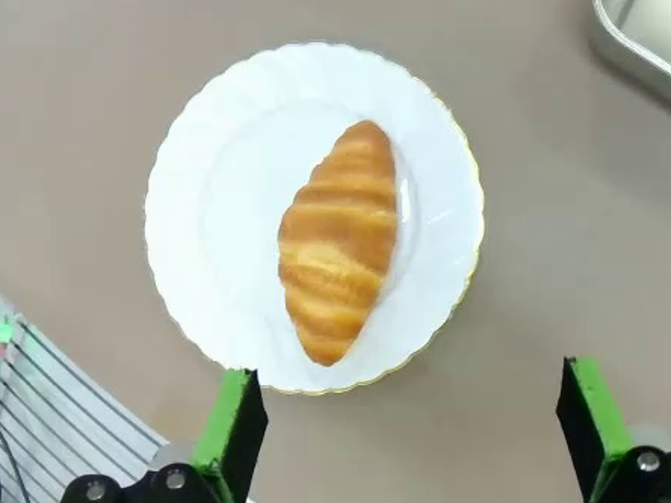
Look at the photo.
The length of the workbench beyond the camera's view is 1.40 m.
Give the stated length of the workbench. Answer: 1.40 m
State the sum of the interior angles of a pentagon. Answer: 540 degrees
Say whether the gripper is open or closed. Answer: Open
If I drew a straight line from the bread at (337, 240) to the point at (479, 416), how long would it be, in centimeters? Say it as you would aloud. Answer: fifteen centimetres
What's the straight distance from the point at (47, 40) over to the point at (106, 117), in centimeters? Say it as you would aloud. Answer: eleven centimetres
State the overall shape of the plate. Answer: Round, with a scalloped edge
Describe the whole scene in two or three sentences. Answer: A golden-brown, ridged croissant-like bread lies on a white plate with a scalloped, gold-trimmed edge, on a plain brownish-grey surface. Two black and green gripper fingers reach in from the bottom of the view. A wire rack is partly visible at the lower left, and the corner of a metal container shows at the upper right.
